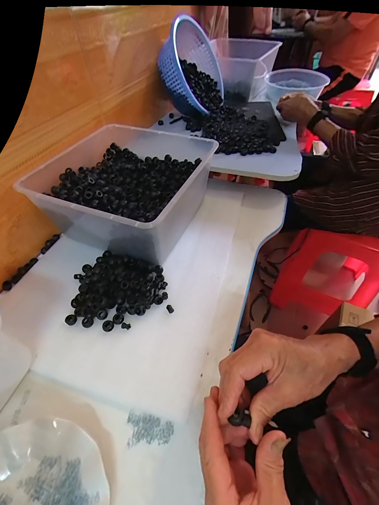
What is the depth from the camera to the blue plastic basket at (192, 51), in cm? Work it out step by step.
Edge pixels: (172, 21), (208, 114)
True span across the view ≈ 33.9 cm
Span in pixels = √((208 − 172)² + (114 − 21)²) = 100 px
Focal length ≈ 240 px
Distance from the camera = focal length × true span ÷ span in pixels = 240 × 33.9 ÷ 100 = 81.4 cm
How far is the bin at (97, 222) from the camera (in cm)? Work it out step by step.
Edge pixels: (20, 178), (189, 225)
True span across the view ≈ 38.7 cm
Span in pixels = √((189 − 20)² + (225 − 178)²) = 175 px
Distance from the camera = focal length × true span ÷ span in pixels = 240 × 38.7 ÷ 175 = 53.1 cm
